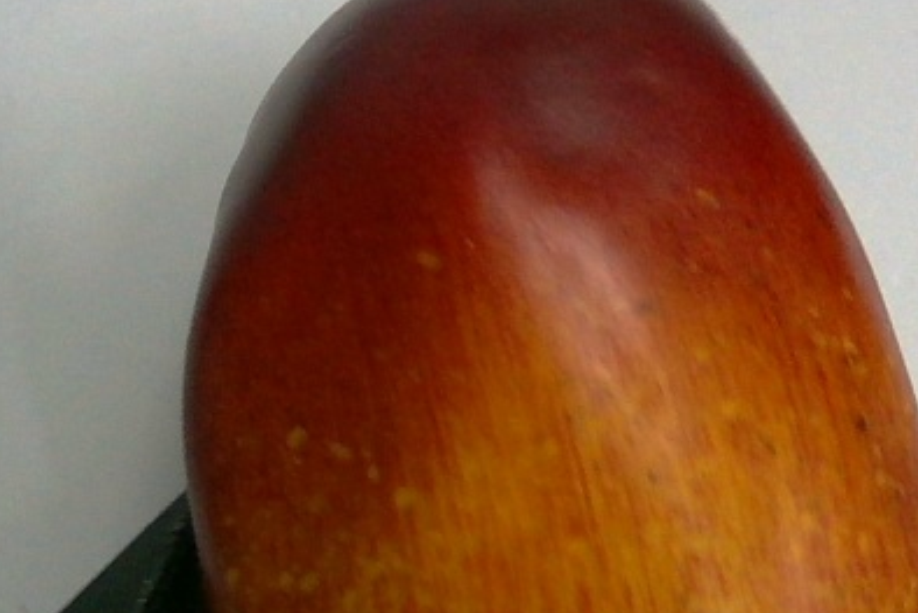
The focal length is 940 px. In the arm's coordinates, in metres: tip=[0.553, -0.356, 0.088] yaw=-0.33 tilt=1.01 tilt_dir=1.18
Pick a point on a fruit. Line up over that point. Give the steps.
Fruit: at (576, 411)
Where the gripper would land: (541, 504)
Offset right in the image ≈ -0.004 m
Offset up in the image ≈ -0.004 m
Image right, in the arm's axes = (cos(yaw), sin(yaw)) = (cos(-0.33), sin(-0.33)) = (0.946, -0.324)
Image up, in the arm's axes = (-sin(yaw), cos(yaw)) = (0.324, 0.946)
Move = offset right * image right + offset up * image up = -0.004 * (0.946, -0.324) + (-0.004) * (0.324, 0.946) = (-0.005, -0.002) m
Target = tip + move = (0.553, -0.356) + (-0.005, -0.002) = (0.548, -0.358) m
Distance to move = sqrt((-0.005)^2 + (-0.002)^2) = 0.005 m
Lined up already (within 0.02 m)? 0.005 < 0.02, so yes
